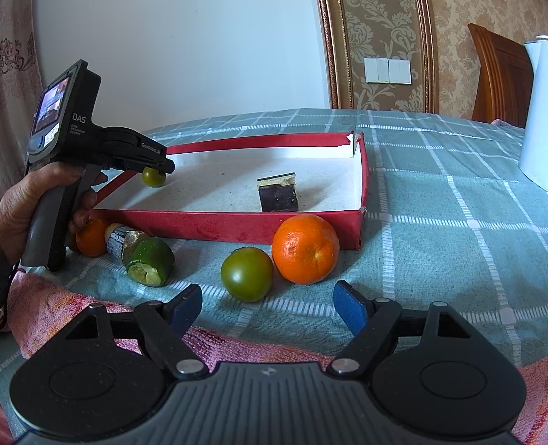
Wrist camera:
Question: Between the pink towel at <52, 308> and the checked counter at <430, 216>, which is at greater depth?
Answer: checked counter

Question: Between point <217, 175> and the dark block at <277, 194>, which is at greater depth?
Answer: point <217, 175>

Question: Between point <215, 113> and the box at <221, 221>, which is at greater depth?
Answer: point <215, 113>

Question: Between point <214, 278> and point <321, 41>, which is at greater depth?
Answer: point <321, 41>

